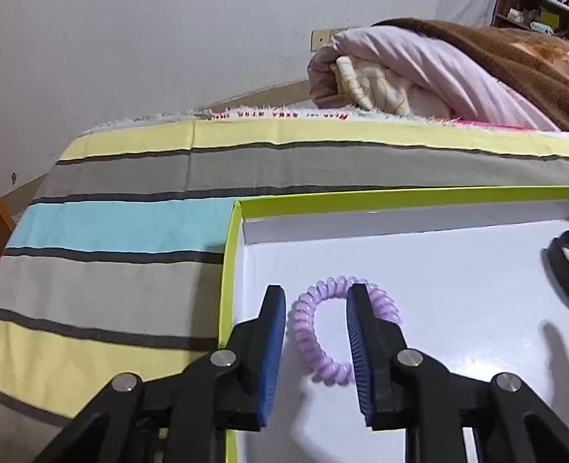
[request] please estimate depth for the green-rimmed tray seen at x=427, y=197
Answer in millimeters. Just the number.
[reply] 176
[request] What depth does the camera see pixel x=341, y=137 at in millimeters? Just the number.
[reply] 256
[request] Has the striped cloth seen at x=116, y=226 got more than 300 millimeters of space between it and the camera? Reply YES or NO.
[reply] NO
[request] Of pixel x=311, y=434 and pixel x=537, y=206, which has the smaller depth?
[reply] pixel x=311, y=434
